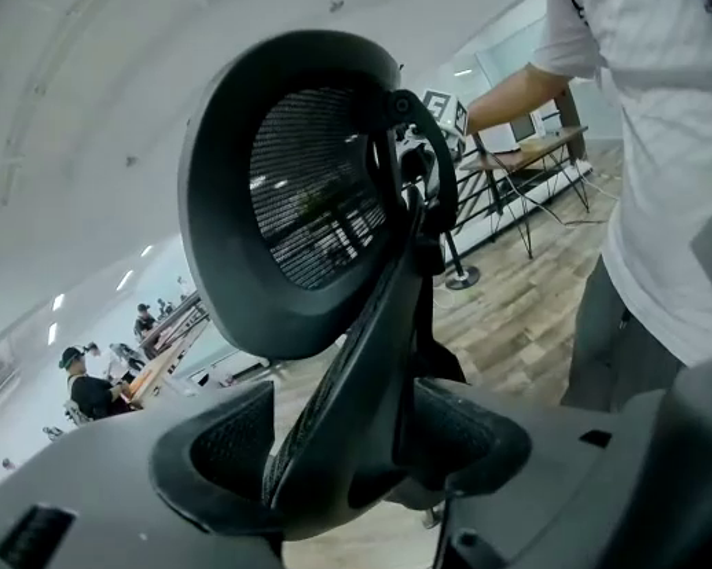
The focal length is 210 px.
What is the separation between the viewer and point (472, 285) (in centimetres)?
197.6

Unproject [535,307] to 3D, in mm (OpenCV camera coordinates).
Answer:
(1439, 183, 1379)

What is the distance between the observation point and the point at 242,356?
2850 mm

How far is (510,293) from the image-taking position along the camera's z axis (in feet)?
5.346

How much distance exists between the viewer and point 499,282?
1.797 m

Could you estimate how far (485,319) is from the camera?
1.583 m

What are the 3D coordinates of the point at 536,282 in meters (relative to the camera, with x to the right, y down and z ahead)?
(1.610, -0.016, 1.532)

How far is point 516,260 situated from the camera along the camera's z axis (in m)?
1.873

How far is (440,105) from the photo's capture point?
28.3cm

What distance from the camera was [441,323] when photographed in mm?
1819

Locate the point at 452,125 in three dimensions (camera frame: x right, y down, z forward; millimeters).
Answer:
(168, -271, 287)

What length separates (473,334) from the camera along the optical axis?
154.1cm
